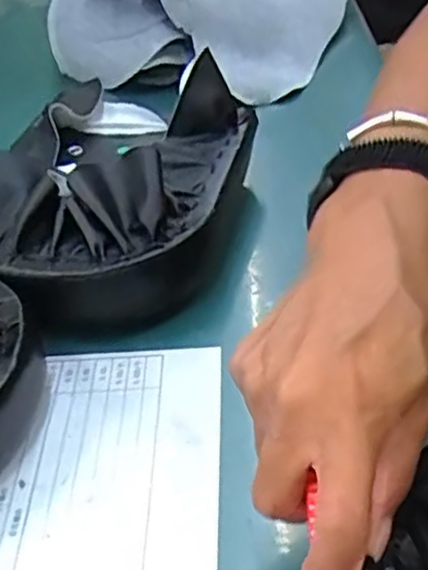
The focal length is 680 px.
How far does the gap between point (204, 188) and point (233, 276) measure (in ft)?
0.21

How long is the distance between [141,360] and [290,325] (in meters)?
0.18

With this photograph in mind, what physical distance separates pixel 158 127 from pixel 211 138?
4.6 cm

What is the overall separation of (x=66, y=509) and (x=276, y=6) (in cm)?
56.0

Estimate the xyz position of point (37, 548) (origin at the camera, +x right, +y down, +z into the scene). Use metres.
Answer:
(-0.085, 0.127, 0.322)

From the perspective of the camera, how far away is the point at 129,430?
0.38 metres

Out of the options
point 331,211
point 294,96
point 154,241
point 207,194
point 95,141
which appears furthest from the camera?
point 294,96

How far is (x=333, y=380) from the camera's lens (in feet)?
0.73

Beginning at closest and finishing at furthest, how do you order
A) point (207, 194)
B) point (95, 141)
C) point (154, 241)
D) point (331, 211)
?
point (331, 211) < point (154, 241) < point (207, 194) < point (95, 141)

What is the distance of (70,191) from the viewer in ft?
1.43

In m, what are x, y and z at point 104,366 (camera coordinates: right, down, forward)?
(-0.066, 0.050, 0.415)

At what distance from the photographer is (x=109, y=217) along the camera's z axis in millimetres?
425

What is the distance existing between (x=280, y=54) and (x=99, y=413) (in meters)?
0.44

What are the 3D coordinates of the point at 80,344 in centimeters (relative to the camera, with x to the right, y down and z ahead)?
(-8.2, 3.8, 42.6)

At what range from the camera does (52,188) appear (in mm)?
428

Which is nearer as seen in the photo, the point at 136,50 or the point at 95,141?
the point at 95,141

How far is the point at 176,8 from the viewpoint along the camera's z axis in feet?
2.21

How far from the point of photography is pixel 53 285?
1.328 ft

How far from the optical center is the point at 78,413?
389 millimetres

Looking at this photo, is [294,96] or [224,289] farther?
[294,96]

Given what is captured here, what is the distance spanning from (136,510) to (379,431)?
0.546 ft

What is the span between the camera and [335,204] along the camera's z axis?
0.928 feet

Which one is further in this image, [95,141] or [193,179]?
[95,141]
